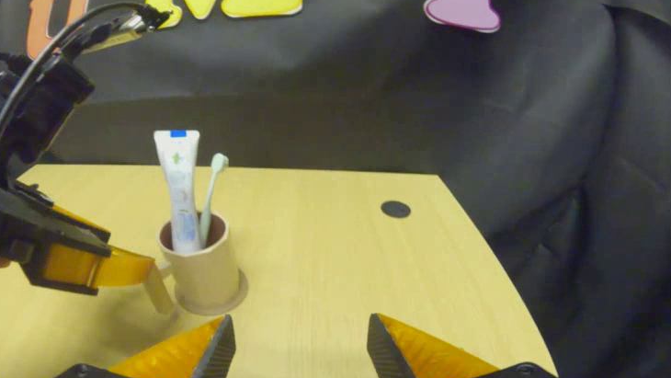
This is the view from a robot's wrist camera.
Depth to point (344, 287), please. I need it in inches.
It's roughly 13.9 in from the lens.

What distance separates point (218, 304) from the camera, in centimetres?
Close to 29.7 cm.

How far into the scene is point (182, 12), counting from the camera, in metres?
The depth is 0.400 m.

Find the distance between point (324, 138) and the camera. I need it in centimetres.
It's roughly 56.2 cm from the lens.

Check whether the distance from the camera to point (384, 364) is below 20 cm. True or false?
True.

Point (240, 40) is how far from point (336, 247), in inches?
I get 16.8 in.

